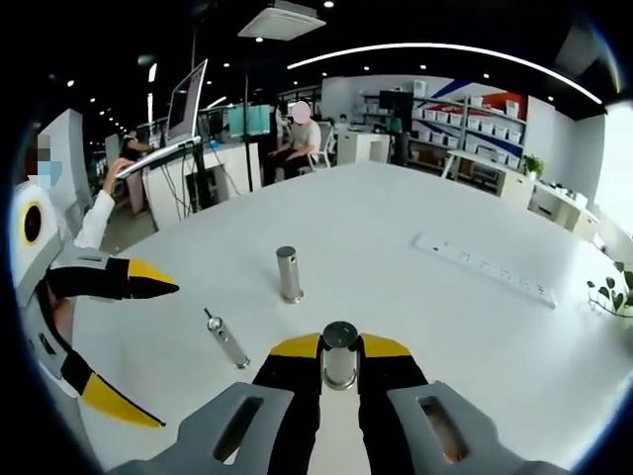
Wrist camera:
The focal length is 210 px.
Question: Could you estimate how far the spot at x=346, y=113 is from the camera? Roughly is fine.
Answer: 5.04 m

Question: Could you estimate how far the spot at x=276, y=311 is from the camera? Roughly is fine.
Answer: 0.22 m

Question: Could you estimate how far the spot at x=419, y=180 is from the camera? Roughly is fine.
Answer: 0.69 m

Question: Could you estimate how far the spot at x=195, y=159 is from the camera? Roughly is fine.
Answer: 0.62 m

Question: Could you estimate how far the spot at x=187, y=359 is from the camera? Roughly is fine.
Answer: 0.15 m

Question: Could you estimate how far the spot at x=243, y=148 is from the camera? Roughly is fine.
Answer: 1.74 m

